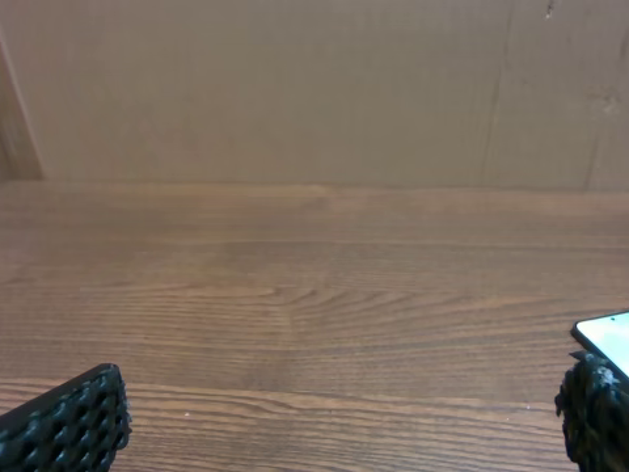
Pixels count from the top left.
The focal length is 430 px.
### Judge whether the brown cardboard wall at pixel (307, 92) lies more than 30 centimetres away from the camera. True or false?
True.

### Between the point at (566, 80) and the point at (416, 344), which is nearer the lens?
The point at (416, 344).

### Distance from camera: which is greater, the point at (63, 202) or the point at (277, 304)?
The point at (63, 202).

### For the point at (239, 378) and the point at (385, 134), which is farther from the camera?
The point at (385, 134).

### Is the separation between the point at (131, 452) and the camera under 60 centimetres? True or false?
True.

